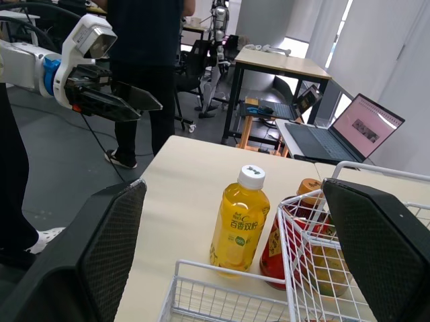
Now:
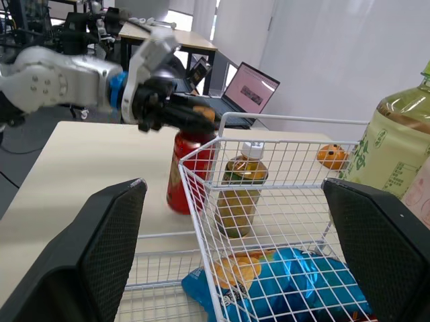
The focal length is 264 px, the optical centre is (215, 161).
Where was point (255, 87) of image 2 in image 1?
[371, 122]
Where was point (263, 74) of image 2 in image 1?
[383, 109]
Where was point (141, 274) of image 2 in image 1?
[217, 306]
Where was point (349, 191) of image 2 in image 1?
on the gripper
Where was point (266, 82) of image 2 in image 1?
[386, 118]
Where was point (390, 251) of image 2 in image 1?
on the gripper
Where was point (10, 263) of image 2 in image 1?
hidden
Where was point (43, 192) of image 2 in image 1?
[147, 199]
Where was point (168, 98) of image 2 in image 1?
moved
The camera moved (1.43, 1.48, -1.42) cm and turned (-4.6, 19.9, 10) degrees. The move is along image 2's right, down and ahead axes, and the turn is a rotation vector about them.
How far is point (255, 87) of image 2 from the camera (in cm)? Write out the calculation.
Match in image 1: (371, 122)
Lens distortion: small
Corrected for the turn = (371, 122) rotated by (4.6, -19.9, -10) degrees = (257, 90)
Shift in y = 90 - 87 = 3 px, too small to triangulate
Estimated depth ≈ 112.2 cm
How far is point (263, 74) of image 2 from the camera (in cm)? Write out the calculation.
Match in image 1: (383, 109)
Lens distortion: small
Corrected for the turn = (383, 109) rotated by (4.6, -19.9, -10) degrees = (265, 77)
Shift in y = 77 - 74 = 3 px, too small to triangulate
Estimated depth ≈ 110.9 cm
